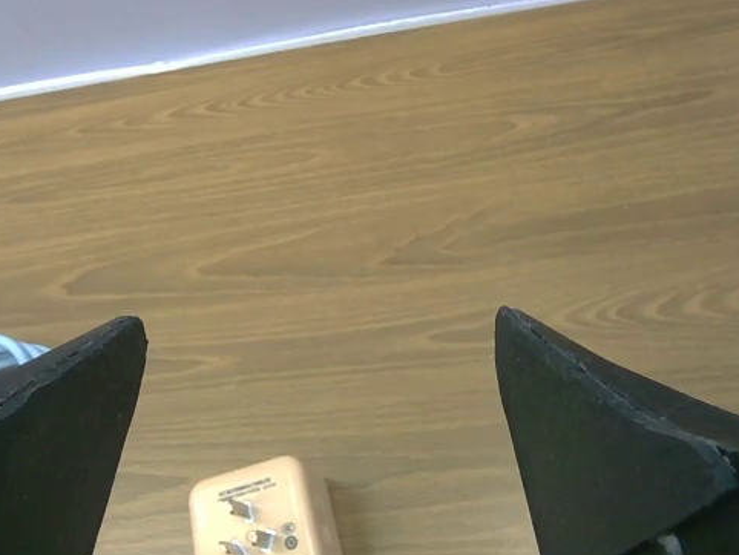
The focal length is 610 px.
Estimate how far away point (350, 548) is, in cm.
30.8
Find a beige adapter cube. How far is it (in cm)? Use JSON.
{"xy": [266, 540], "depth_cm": 26.2}
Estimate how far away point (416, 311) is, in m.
0.376
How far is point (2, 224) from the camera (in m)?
0.503
